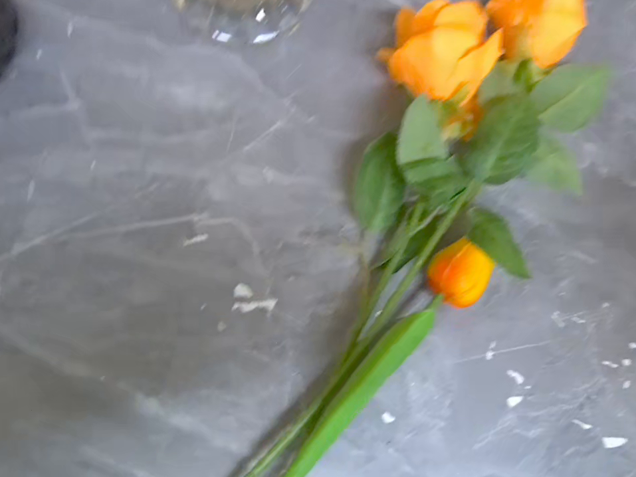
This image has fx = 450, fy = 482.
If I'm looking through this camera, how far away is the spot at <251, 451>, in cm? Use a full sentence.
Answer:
The distance between the lens and the spot at <251, 451> is 23.7 centimeters.
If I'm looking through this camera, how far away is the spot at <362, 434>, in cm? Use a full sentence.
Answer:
The distance between the lens and the spot at <362, 434> is 24.3 centimeters.
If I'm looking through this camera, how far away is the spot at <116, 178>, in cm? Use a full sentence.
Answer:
The distance between the lens and the spot at <116, 178> is 27.5 centimeters.
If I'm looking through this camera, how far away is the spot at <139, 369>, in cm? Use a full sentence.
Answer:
The distance between the lens and the spot at <139, 369> is 24.5 centimeters.
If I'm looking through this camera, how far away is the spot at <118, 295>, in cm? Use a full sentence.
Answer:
The distance between the lens and the spot at <118, 295> is 25.6 centimeters.
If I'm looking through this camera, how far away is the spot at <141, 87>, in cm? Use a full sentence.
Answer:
The distance between the lens and the spot at <141, 87> is 29.3 centimeters.
